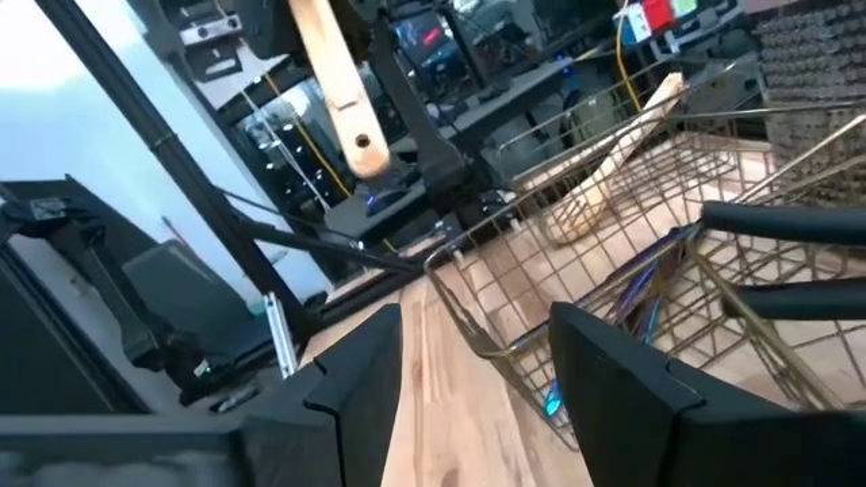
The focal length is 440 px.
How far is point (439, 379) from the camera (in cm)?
47.3
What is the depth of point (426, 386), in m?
0.472
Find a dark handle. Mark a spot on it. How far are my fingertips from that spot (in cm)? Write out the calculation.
Where the fingertips would meet: at (483, 319), depth: about 10.9 cm
Dark handle: at (819, 299), depth: about 18.7 cm
Ahead = object depth - fingertip depth = 18.7 - 10.9 = 7.8 cm
Right of the fingertips: about 15.3 cm
Down from the fingertips: about 0.5 cm
Distance = sqrt(ahead^2 + right^2 + down^2) = sqrt(7.8^2 + 15.3^2 + 0.5^2) = 17.2 cm
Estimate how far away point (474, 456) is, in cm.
35.4
